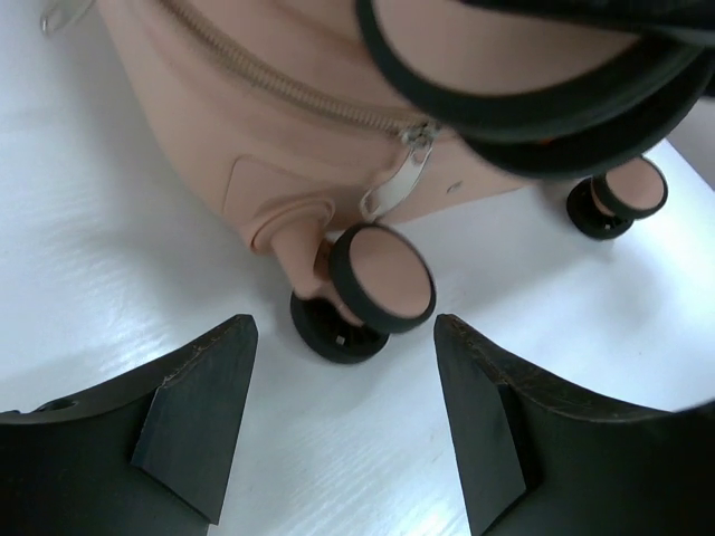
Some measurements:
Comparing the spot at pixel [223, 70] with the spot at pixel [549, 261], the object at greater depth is the spot at pixel [549, 261].
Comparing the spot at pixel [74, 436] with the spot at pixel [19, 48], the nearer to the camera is the spot at pixel [74, 436].
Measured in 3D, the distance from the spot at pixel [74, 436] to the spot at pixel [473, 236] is 27.0 centimeters.
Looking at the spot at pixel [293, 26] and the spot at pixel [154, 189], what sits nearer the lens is the spot at pixel [293, 26].
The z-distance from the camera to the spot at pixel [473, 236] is 29.7 centimeters.
